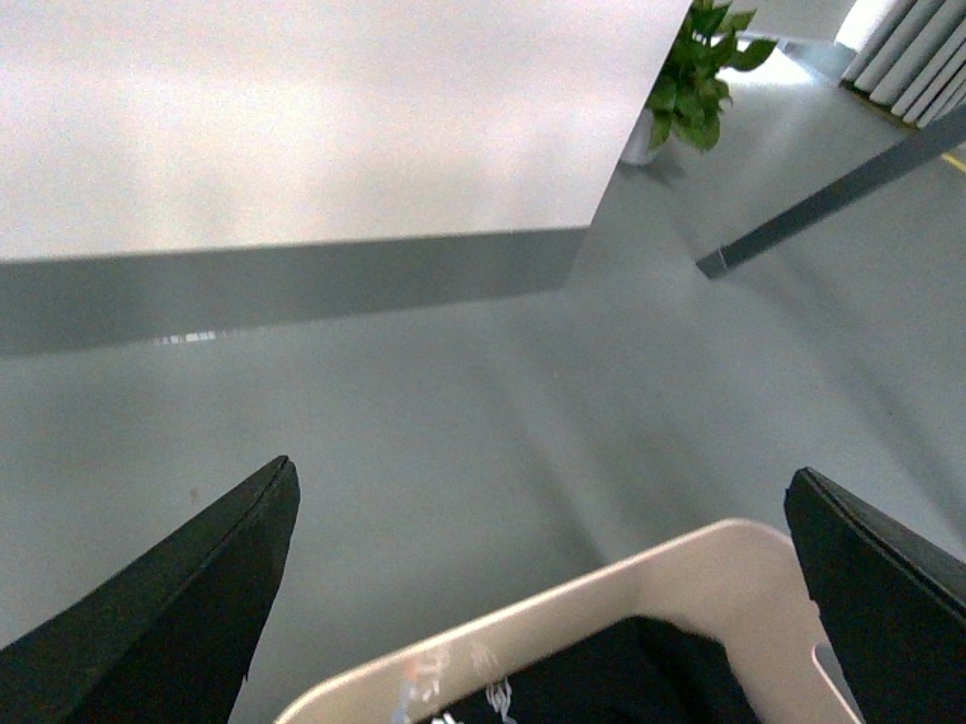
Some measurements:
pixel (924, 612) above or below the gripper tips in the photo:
below
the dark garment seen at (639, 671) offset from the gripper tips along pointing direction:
18.0cm
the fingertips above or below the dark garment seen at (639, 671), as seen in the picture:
above
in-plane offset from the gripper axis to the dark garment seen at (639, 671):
10.0cm right, then 32.7cm down
